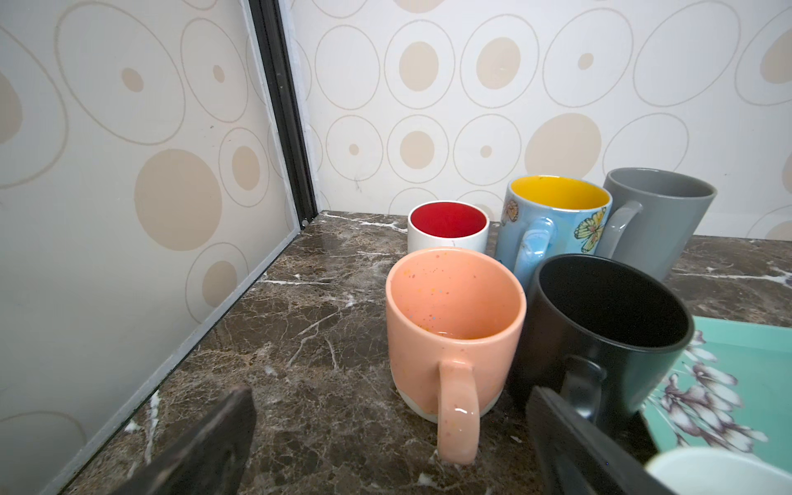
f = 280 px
What lateral offset do the fingertips have to make up to be aligned with the peach mug near (450, 316)?
Approximately 5.0cm right.

Measured only along the gripper's pointing direction, how far away from the fingertips is the peach mug near (450, 316)?
Roughly 12.8cm ahead of the tips.

